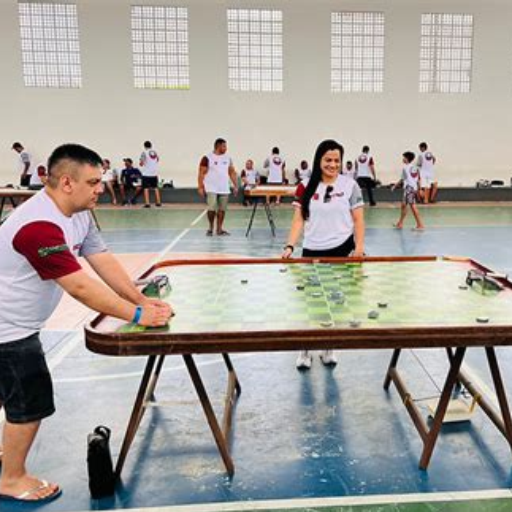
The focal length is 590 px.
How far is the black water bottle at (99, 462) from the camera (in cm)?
306.4
